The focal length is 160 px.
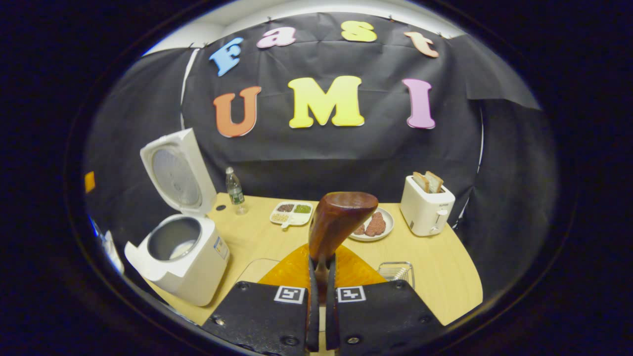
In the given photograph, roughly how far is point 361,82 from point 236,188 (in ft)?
2.63

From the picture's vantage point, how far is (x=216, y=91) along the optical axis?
0.61 m

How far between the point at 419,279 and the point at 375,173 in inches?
23.17

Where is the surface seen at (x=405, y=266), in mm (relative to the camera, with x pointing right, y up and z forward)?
(239, -268, 326)

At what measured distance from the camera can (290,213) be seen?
619 mm

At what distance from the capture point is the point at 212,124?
2.262 feet

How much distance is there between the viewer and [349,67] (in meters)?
0.60

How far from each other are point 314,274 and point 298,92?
0.82 m

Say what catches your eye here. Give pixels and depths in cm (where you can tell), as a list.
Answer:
- chopstick holder (397, 272)
- water bottle (234, 190)
- wooden spoon (339, 220): 8.0 cm
- table (445, 277)
- toaster (427, 210): 38.6 cm

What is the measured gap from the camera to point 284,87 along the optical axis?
2.193ft

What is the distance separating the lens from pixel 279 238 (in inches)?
19.56

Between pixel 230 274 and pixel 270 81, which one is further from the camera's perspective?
pixel 270 81

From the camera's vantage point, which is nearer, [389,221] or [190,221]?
[190,221]

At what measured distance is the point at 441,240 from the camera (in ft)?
1.24

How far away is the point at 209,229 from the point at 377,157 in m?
0.74

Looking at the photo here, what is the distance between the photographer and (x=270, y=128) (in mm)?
745

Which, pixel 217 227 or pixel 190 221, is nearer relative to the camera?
pixel 190 221

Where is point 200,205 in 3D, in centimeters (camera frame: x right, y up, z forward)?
(-28.8, -6.9, 30.6)
